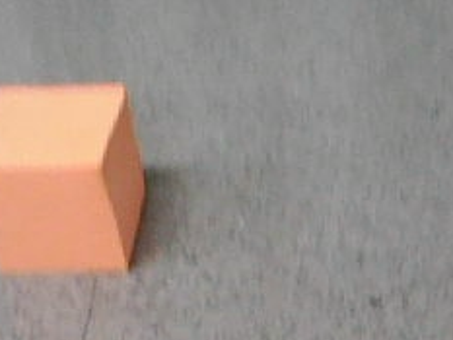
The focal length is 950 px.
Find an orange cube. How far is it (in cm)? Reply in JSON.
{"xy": [55, 177], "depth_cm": 39.6}
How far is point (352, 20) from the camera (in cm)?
58.2
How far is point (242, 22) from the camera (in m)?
0.589
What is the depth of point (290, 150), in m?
0.490
